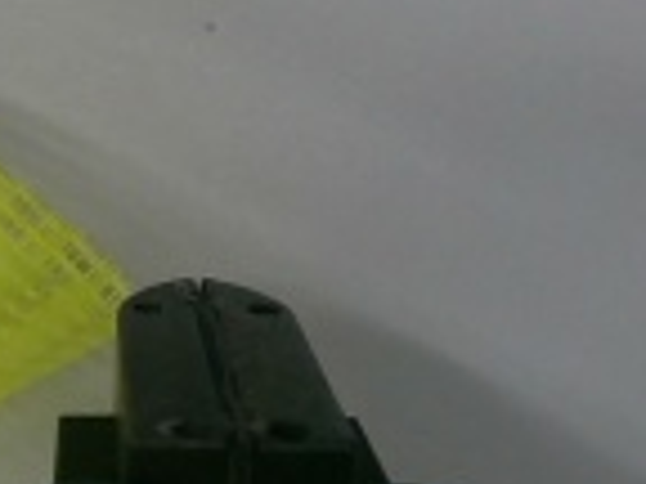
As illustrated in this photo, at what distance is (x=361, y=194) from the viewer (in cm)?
13.9

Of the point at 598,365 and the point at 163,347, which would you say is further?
the point at 598,365

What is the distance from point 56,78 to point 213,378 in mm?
79

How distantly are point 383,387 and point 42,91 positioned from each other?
0.217ft

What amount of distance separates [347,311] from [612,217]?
0.036 meters

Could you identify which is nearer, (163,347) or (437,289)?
(163,347)

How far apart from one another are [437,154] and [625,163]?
2.4 centimetres

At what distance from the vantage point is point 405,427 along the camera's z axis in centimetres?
12.7

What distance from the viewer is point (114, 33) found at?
0.148 metres

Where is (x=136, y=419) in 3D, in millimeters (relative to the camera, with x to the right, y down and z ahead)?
(-15, 14, 75)

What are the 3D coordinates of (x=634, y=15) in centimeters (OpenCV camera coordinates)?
(4.2, -3.2, 15.1)

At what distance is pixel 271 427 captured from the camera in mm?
76

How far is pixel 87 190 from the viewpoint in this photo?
13.8cm

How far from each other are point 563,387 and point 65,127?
0.077 m

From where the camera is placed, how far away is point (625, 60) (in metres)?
0.149

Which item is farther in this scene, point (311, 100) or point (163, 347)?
point (311, 100)

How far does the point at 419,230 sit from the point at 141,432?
71 mm

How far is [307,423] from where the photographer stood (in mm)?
76

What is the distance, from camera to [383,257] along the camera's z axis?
0.136m

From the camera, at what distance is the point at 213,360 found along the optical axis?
86mm

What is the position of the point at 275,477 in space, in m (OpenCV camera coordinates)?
(-0.004, 0.017, 0.073)
